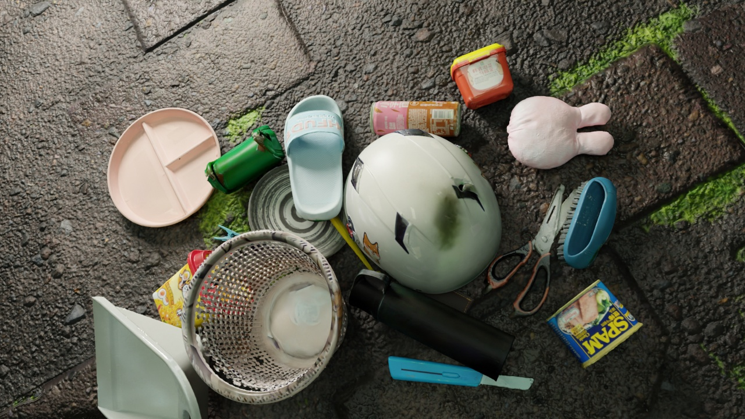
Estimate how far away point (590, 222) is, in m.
0.758
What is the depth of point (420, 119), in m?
0.863
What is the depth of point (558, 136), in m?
0.813
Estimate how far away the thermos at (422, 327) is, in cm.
77.6
